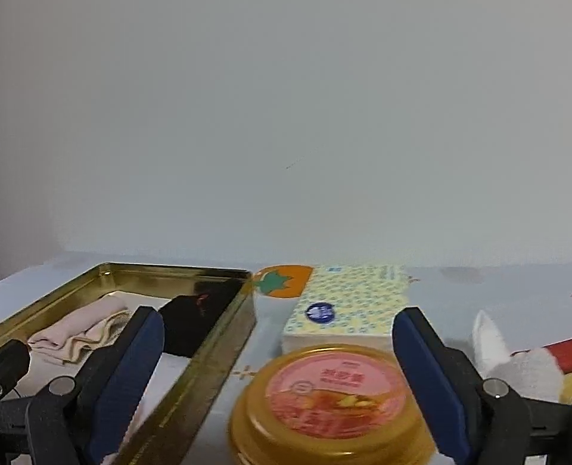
1. Give me the range from the camera to the spot at <453, 167>. Tell me briefly.
Somewhere near 41.7 centimeters.
2. Give me the range from the camera to the spot at <317, 272>. Tell me briefly.
Somewhere near 34.5 centimeters.
3. Give me the range from the camera to the spot at <479, 356>. Tell me briefly.
Somewhere near 23.0 centimeters.
4. Give me the range from the camera to the spot at <506, 67>. Tell me briefly.
Somewhere near 35.8 centimeters.
